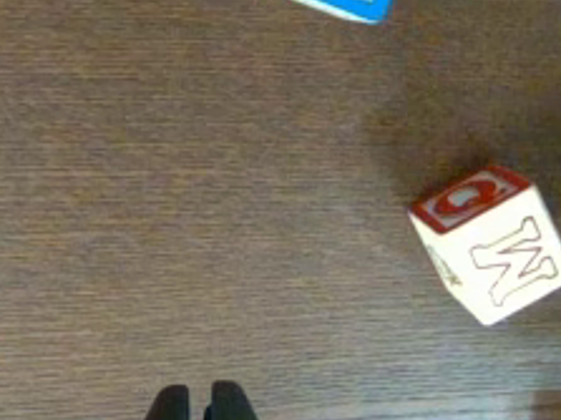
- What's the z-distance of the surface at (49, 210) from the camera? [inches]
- 9.4 in
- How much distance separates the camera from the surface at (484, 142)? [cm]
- 25.5 cm
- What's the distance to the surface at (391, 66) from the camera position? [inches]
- 9.6 in
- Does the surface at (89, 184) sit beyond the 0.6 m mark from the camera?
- Nope
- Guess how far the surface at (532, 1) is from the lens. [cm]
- 24.6 cm
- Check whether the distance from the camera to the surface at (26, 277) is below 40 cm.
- Yep
